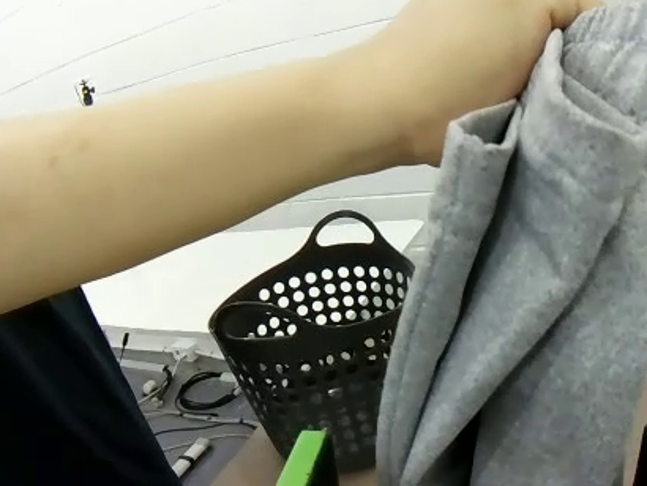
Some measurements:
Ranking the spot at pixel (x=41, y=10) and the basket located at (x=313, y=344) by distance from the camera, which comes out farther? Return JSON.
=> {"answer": "spot at pixel (x=41, y=10)"}
